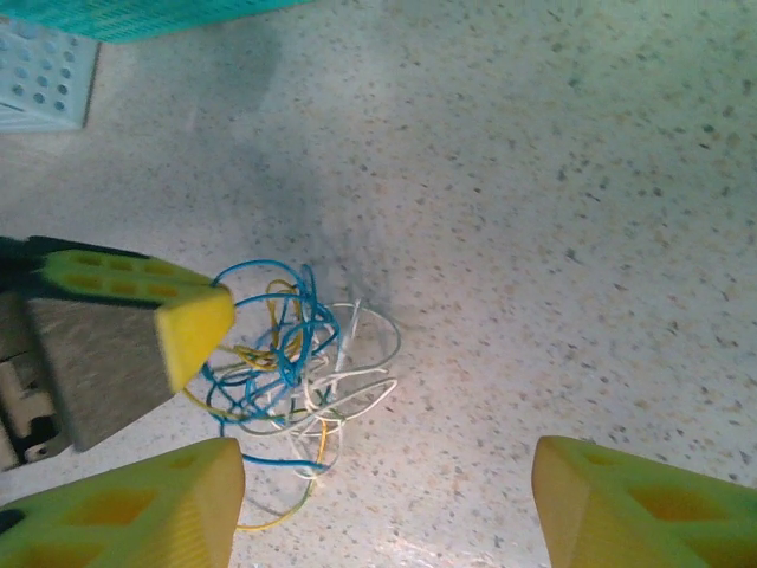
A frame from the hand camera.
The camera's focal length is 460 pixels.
Prompt: my fingertips and the teal basket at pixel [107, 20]: how far apart?
Response: About 377 millimeters.

